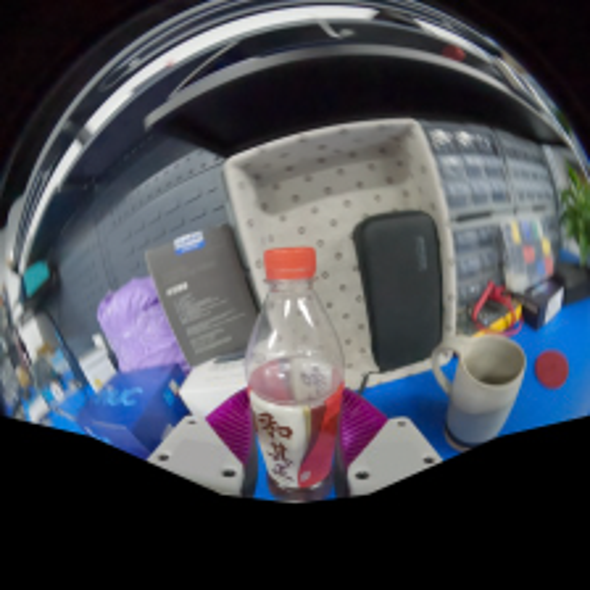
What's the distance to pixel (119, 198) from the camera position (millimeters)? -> 437 mm
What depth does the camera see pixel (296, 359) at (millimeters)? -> 95 mm
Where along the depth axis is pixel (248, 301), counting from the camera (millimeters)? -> 309 mm
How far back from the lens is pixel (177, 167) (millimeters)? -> 405 mm
